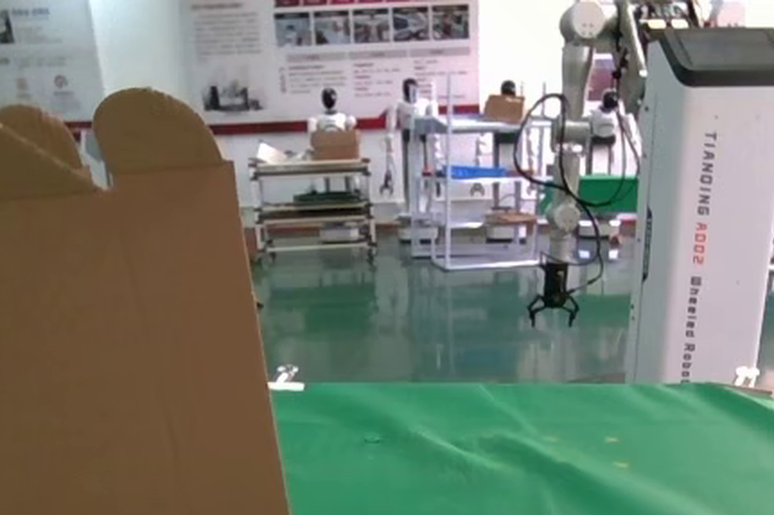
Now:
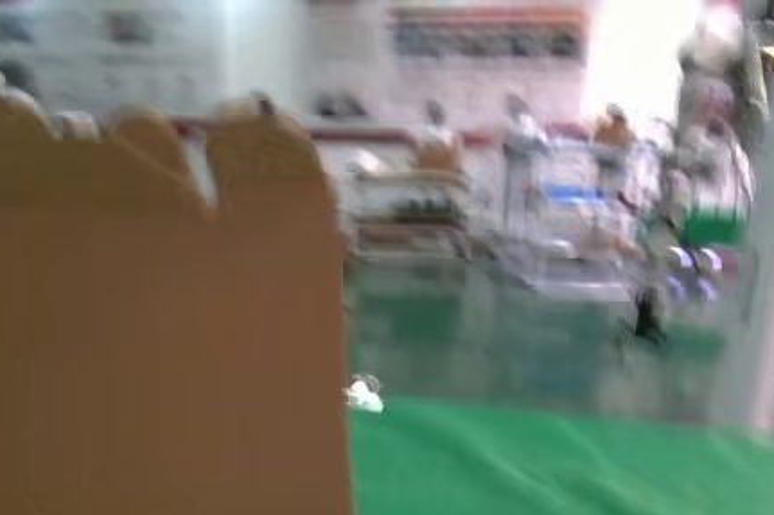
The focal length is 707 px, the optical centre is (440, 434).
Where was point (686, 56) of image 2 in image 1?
[568, 27]
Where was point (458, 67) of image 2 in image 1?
[351, 53]
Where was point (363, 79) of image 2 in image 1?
[253, 71]
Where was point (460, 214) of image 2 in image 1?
[366, 202]
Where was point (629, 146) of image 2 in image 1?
[525, 121]
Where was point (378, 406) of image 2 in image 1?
[299, 387]
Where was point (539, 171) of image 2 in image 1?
[439, 152]
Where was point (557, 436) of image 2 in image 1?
[479, 404]
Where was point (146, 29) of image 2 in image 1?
[11, 29]
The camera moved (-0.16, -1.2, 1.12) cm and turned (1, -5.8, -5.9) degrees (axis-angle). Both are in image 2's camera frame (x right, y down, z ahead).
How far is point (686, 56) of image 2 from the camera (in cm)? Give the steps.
Match in image 1: (568, 27)
Lens distortion: small
With the camera's turn undone = (568, 27) rotated by (-1, 5.8, 5.9) degrees = (684, 52)
Shift in y = 52 - 56 = -4 px, too small to triangulate
Depth ≈ 146.4 cm
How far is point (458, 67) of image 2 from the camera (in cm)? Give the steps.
Match in image 1: (351, 53)
Lens distortion: small
With the camera's turn undone = (351, 53) rotated by (-1, 5.8, 5.9) degrees = (462, 67)
Shift in x = 462 - 458 = 4 px, too small to triangulate
Depth ≈ 471.4 cm
